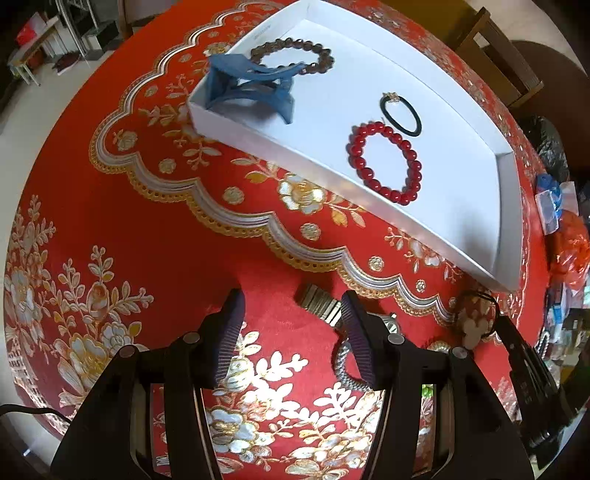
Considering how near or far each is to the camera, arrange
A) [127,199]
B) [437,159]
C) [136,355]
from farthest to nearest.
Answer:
[437,159] → [127,199] → [136,355]

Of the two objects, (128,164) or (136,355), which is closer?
(136,355)

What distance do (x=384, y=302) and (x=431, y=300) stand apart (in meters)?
0.051

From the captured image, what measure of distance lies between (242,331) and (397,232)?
0.126 metres

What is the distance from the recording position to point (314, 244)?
0.140m

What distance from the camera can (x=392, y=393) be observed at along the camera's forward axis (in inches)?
2.04

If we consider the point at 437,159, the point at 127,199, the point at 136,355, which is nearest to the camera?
the point at 136,355

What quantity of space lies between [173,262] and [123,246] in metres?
0.037

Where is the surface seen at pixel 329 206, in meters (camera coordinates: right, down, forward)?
(0.024, -0.023, 0.145)

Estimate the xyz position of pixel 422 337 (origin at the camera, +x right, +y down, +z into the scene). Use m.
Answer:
(0.107, 0.078, 0.153)

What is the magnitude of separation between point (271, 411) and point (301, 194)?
14.7 centimetres

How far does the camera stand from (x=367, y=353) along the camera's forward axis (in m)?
0.076

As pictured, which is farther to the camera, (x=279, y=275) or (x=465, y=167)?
(x=465, y=167)

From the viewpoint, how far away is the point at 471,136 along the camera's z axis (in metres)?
0.199

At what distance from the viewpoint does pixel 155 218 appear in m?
0.120

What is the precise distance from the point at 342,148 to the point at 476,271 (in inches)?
6.31

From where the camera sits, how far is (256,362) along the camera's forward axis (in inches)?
4.91

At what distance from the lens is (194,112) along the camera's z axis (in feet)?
0.343

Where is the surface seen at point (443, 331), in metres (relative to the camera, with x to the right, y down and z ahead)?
(0.136, 0.080, 0.160)

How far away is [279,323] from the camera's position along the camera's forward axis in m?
0.130

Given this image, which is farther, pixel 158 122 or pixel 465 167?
pixel 465 167

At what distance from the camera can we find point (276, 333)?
12.9 cm

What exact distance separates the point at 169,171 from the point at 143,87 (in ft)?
0.303
